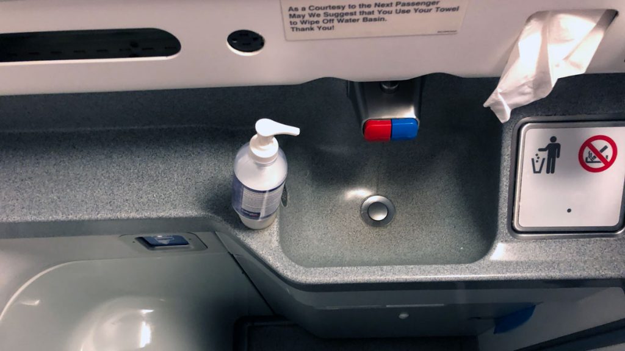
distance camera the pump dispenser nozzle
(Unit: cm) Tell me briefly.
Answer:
81.2 centimeters or so.
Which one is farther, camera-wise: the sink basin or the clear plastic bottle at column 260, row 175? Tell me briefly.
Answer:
The sink basin is the farther one.
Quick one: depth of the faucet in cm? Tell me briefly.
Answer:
Maybe 89.4 centimeters.
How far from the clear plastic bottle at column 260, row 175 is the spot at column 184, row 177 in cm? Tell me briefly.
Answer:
Estimated: 16.3 centimeters.
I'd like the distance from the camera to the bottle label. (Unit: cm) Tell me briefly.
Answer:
Roughly 85.5 centimeters from the viewpoint.
